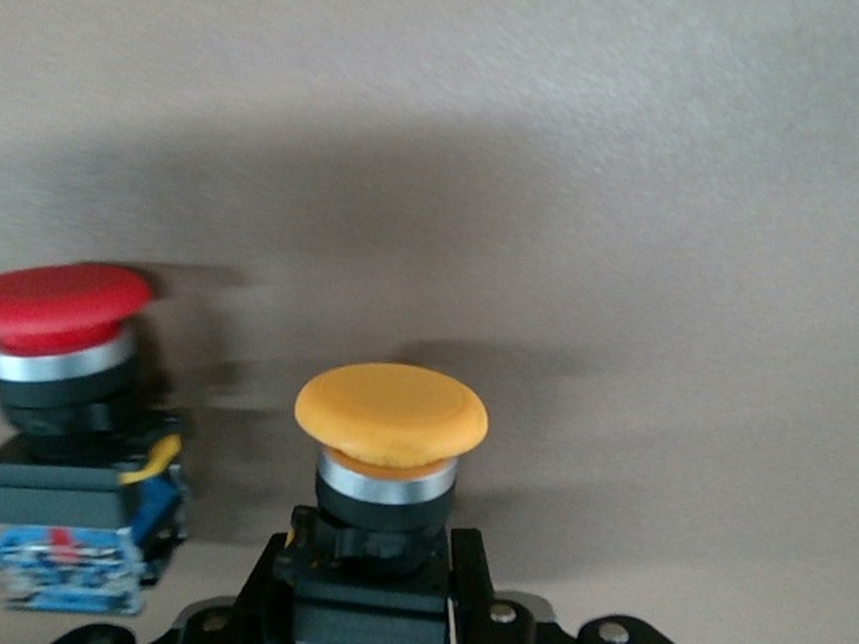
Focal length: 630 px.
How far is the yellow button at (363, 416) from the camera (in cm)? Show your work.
True size ≈ 3.7 cm
Opposite edges: (295, 416), (487, 416)
Apparent size = 487 - 295 = 192 px
Distance = focal length * true size / apparent size = 630 * 3.7 / 192 = 12.1 cm
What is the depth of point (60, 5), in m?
0.136
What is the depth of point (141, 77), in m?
0.139
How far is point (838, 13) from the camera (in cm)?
12.9
